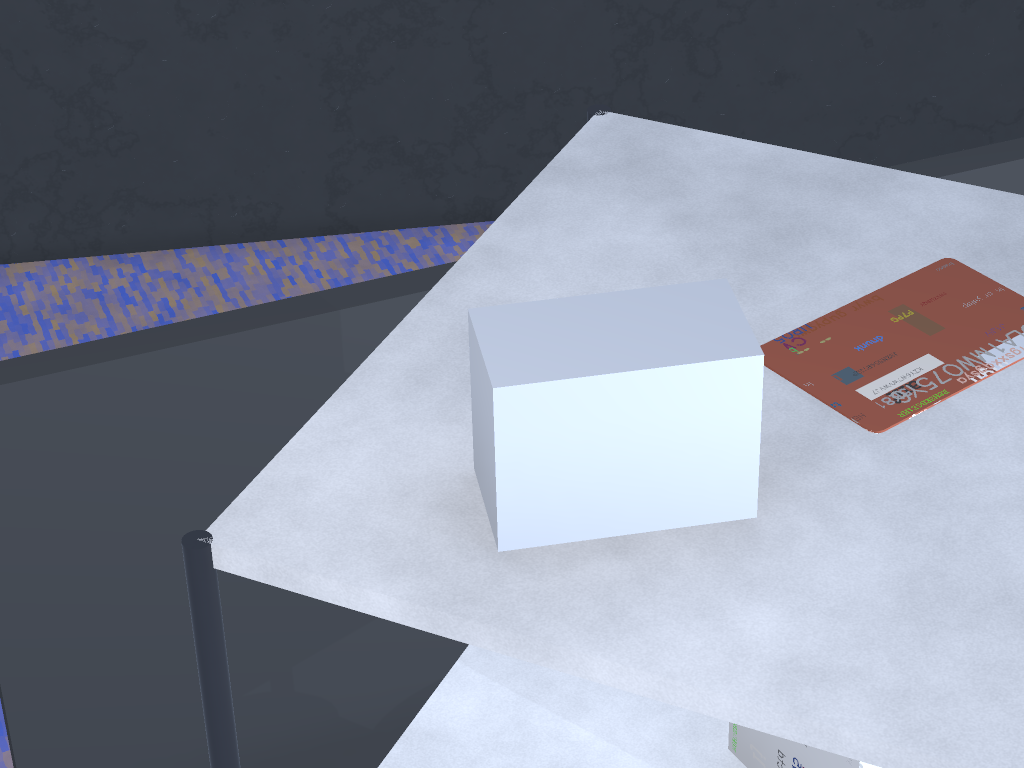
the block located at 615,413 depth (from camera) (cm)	60.9
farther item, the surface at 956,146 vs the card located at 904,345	surface at 956,146
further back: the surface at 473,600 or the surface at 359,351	surface at 359,351
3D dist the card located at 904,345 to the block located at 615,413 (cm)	13.2
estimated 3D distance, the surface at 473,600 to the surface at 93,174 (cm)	277.8
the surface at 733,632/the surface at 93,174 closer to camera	surface at 733,632
